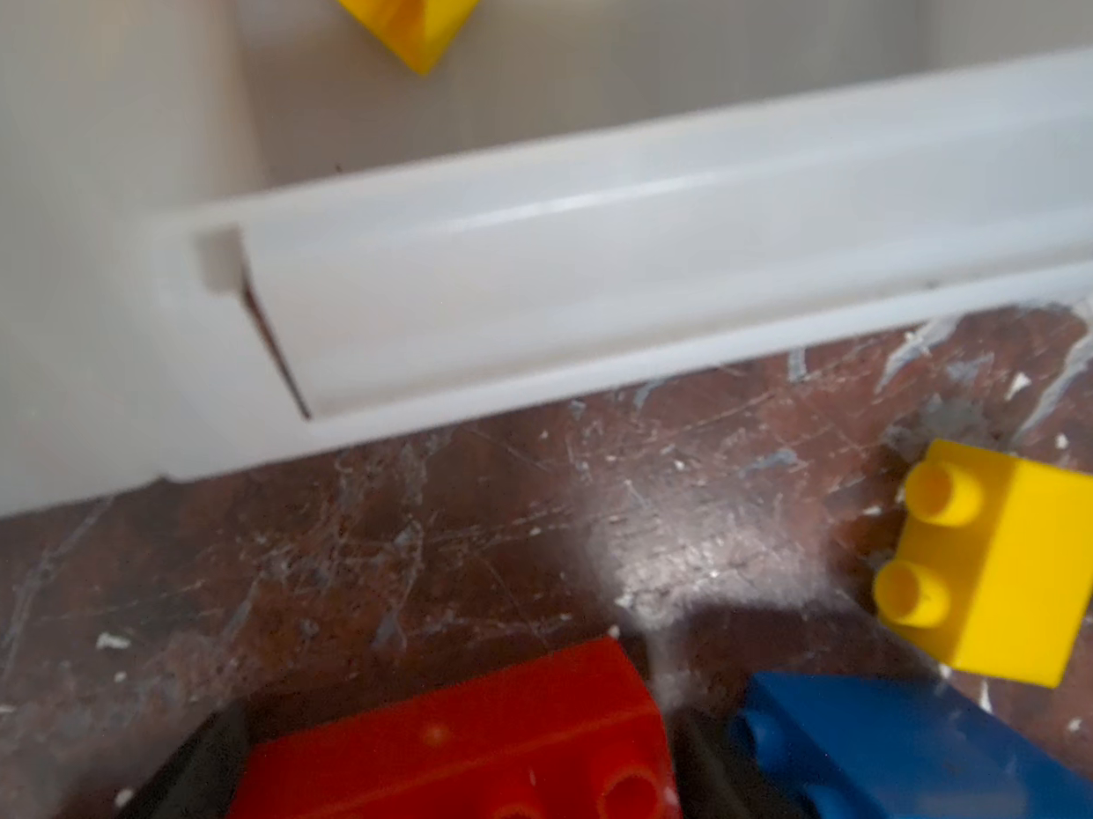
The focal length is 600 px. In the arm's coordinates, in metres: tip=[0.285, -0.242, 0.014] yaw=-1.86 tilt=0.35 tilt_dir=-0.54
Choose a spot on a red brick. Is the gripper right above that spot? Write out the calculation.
Red brick: pixel (441, 807)
Spot straight below the gripper: (454, 752)
Gap right in the image ≈ -0.003 m
Gap up in the image ≈ 0.004 m
Image right, in the arm's axes = (cos(yaw), sin(yaw)) = (cos(-1.86), sin(-1.86)) = (-0.285, -0.958)
Image up, in the arm's axes = (-sin(yaw), cos(yaw)) = (0.958, -0.285)
Move = gap right * image right + gap up * image up = -0.003 * (-0.285, -0.958) + 0.004 * (0.958, -0.285) = (0.005, 0.002) m
Goal = tip + move = (0.285, -0.242) + (0.005, 0.002) = (0.290, -0.240) m
Distance to move = sqrt(0.005^2 + 0.002^2) = 0.005 m
Lined up (within 0.02 m)? 0.005 < 0.02, so yes
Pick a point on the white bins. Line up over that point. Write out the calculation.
White bins: pixel (714, 250)
Spot straight below the gripper: (454, 752)
Gap right in the image ≈ 0.019 m
Gap up in the image ≈ 0.069 m
Image right, in the arm's axes = (cos(yaw), sin(yaw)) = (cos(-1.86), sin(-1.86)) = (-0.285, -0.958)
Image up, in the arm's axes = (-sin(yaw), cos(yaw)) = (0.958, -0.285)
Move = gap right * image right + gap up * image up = 0.019 * (-0.285, -0.958) + 0.069 * (0.958, -0.285) = (0.061, -0.038) m
Goal = tip + move = (0.285, -0.242) + (0.061, -0.038) = (0.346, -0.280) m
Distance to move = sqrt(0.061^2 + (-0.038)^2) = 0.072 m
Lined up before moving (within 0.02 m)? 0.072 >= 0.02, so no
